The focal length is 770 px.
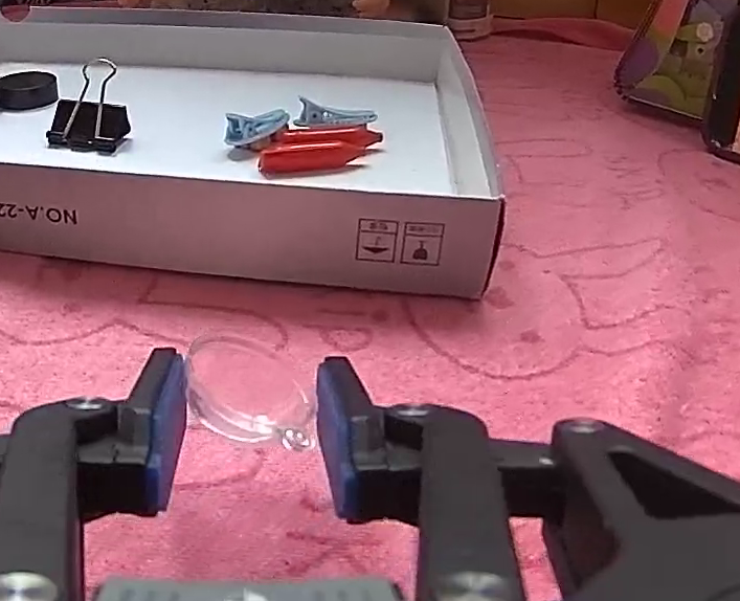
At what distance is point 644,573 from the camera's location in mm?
64

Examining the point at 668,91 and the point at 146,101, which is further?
the point at 668,91

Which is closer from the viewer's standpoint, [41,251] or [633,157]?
[41,251]

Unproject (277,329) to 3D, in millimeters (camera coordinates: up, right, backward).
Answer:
(-9, -27, -233)

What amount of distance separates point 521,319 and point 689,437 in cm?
6.8

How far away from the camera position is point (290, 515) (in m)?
0.174

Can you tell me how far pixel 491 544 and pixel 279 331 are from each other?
0.168 m

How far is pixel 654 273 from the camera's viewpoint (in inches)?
10.87

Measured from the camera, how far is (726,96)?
375 millimetres

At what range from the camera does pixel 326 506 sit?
0.582 ft

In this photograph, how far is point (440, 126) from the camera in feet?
1.244

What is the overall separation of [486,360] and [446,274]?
0.034m

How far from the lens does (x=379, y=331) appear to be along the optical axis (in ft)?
0.776

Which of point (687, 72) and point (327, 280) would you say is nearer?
point (327, 280)

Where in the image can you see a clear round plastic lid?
[249,401]

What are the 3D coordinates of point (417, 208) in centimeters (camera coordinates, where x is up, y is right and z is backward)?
(2.7, 1.4, -23.5)

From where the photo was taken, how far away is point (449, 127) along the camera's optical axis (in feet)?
1.210

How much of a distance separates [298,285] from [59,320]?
77 mm
